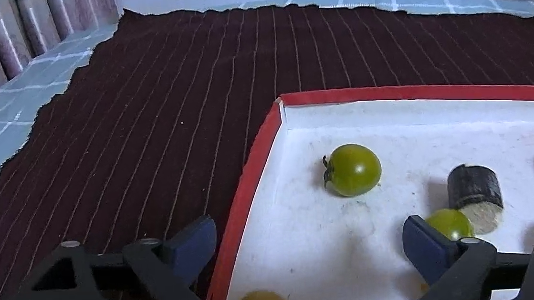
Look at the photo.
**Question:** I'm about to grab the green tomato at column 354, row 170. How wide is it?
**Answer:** 3.6 cm.

